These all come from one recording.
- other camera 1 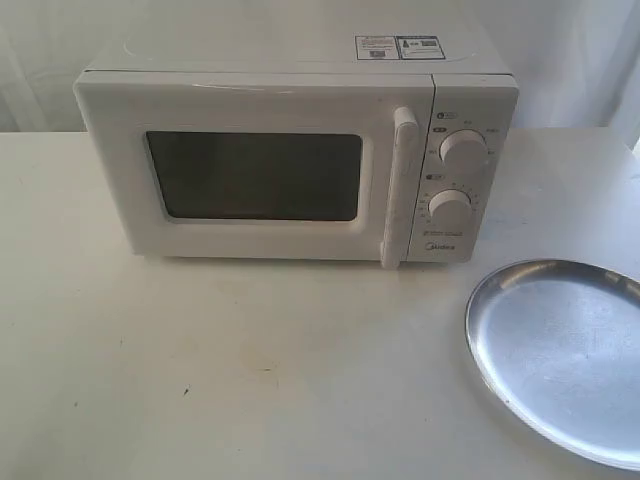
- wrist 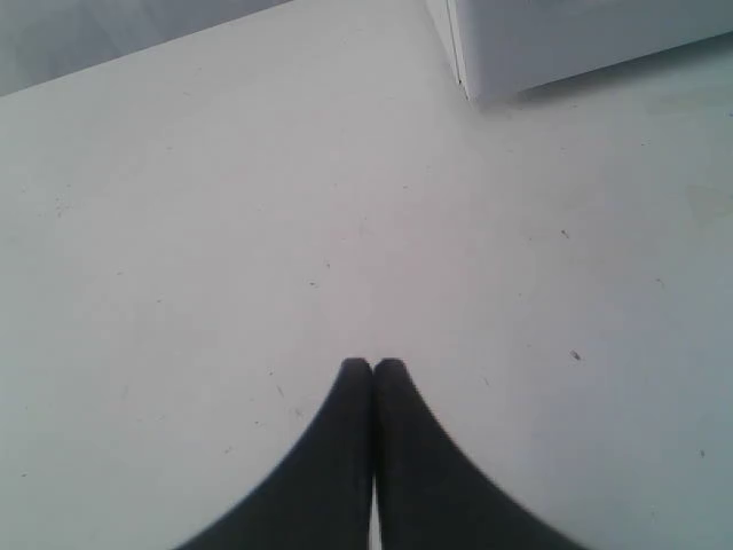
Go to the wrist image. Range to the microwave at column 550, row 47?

The depth is 0.389 metres.

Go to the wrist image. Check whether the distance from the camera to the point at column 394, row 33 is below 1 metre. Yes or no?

yes

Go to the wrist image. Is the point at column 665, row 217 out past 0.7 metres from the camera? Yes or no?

no

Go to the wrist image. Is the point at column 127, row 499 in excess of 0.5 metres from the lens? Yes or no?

no

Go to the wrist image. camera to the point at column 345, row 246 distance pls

About 0.368 metres from the camera.

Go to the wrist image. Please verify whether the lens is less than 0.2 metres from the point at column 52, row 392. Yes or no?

no

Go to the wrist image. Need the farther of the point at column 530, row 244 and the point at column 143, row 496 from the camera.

The point at column 530, row 244 is further.

